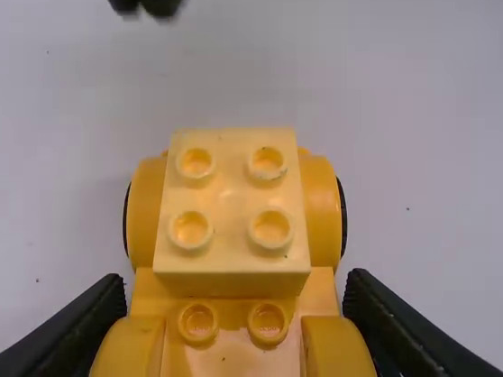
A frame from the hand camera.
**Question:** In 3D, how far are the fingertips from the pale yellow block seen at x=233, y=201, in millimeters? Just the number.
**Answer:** 29

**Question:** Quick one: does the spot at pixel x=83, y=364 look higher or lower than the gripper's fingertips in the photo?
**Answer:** lower

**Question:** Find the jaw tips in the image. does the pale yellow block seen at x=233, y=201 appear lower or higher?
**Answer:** higher

